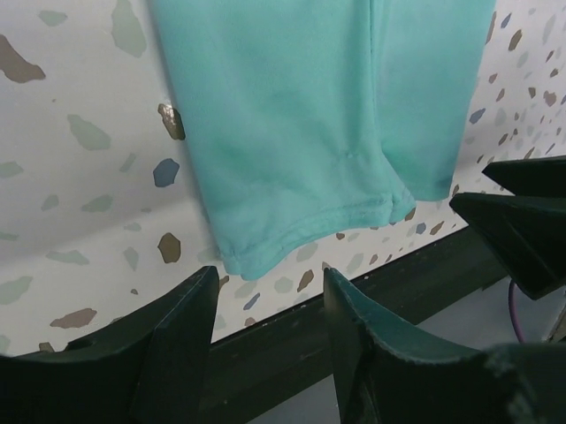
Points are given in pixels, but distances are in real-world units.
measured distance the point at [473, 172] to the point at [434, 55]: 14.1 centimetres
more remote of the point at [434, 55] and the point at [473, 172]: The point at [473, 172]
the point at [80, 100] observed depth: 14.1 centimetres
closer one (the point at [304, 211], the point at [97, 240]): The point at [97, 240]
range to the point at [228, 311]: 24.1 centimetres
